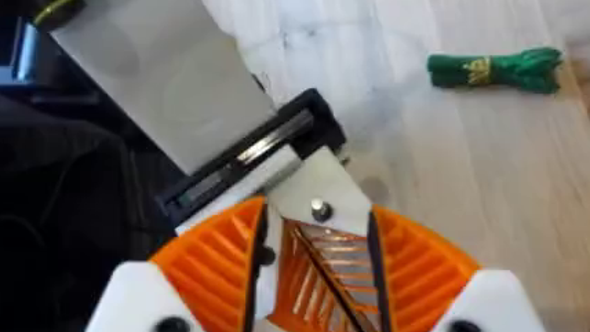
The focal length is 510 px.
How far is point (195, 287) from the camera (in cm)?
14.1
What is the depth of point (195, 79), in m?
0.218
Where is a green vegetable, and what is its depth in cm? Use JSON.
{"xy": [496, 69], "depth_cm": 39.7}
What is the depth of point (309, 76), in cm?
46.3
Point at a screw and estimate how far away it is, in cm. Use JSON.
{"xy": [321, 210], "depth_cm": 24.9}
